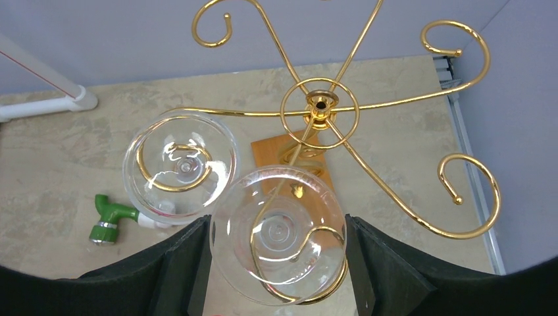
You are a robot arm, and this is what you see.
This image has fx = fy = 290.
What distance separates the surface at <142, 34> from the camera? 18.6 inches
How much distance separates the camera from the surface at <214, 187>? 6.9 inches
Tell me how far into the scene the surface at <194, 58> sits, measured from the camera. 21.1 inches
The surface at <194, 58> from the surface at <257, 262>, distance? 19.2 inches
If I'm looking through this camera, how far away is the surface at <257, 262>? 5.7 inches
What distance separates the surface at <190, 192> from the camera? 6.9 inches
